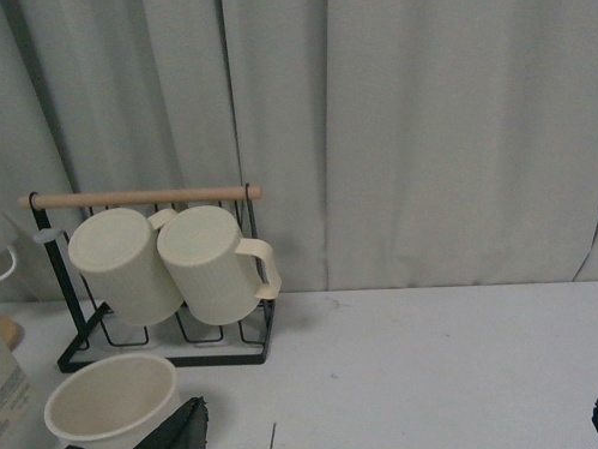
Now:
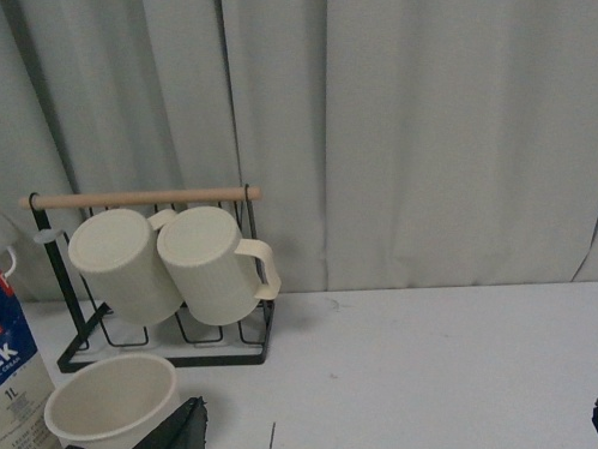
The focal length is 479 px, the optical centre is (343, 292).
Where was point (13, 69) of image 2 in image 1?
[13, 68]
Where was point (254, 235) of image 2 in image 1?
[255, 235]
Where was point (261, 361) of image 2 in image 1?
[262, 361]
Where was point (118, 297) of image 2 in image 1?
[118, 296]
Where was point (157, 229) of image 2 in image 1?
[157, 229]
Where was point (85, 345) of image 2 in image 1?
[85, 344]
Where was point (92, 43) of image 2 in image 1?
[92, 42]
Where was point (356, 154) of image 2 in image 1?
[357, 153]
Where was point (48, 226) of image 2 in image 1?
[48, 225]
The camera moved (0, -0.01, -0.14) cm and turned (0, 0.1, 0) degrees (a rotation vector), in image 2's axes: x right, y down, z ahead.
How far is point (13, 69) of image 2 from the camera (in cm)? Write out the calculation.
Match in image 1: (13, 68)
Lens distortion: small
With the camera's turn undone = (13, 68) rotated by (0, -0.1, 0) degrees = (12, 68)
Disparity in x = 12 - 13 = -1 px, too small to triangulate
Depth by eye ≈ 47.0 cm
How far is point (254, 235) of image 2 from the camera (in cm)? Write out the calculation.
Match in image 1: (255, 235)
Lens distortion: small
With the camera's turn undone = (255, 235) rotated by (0, -0.1, 0) degrees = (254, 235)
Disparity in x = 254 - 254 = 0 px, too small to triangulate
Depth by eye ≈ 50.9 cm
